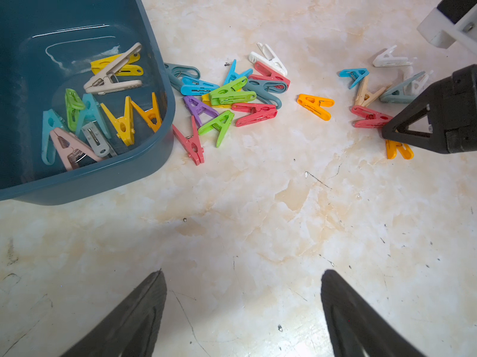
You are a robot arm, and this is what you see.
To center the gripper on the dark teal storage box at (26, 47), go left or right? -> From the hand's current position, the dark teal storage box at (26, 47) is to the left.
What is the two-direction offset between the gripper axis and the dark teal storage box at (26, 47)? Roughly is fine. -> The sideways and vertical offset from the gripper's axis to the dark teal storage box at (26, 47) is 25 cm to the left and 11 cm up.
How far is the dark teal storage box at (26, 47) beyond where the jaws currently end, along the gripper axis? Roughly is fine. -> The axial distance from the jaws to the dark teal storage box at (26, 47) is 21 cm.
